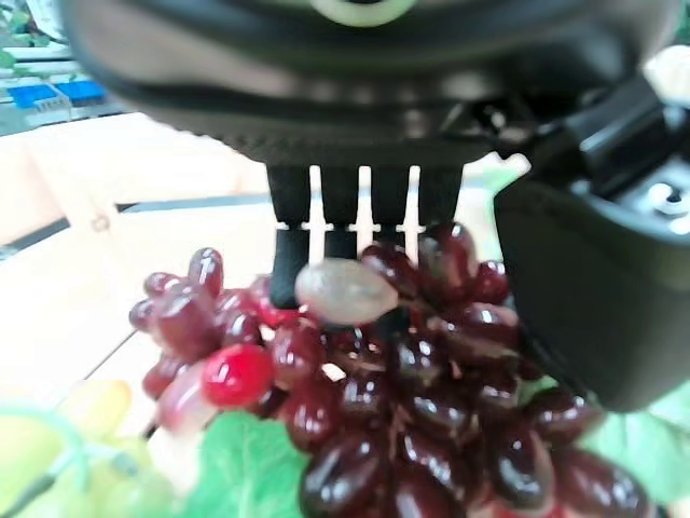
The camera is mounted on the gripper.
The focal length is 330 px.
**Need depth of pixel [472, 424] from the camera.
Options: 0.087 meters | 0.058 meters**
0.087 meters

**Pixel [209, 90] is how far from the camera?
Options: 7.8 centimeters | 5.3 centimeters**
5.3 centimeters

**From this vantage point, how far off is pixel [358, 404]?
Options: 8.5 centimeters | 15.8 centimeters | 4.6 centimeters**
8.5 centimeters

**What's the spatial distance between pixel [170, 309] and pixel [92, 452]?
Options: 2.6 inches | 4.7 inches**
2.6 inches

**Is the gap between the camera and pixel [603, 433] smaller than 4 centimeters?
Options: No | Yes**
No

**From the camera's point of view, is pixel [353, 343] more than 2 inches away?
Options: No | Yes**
Yes

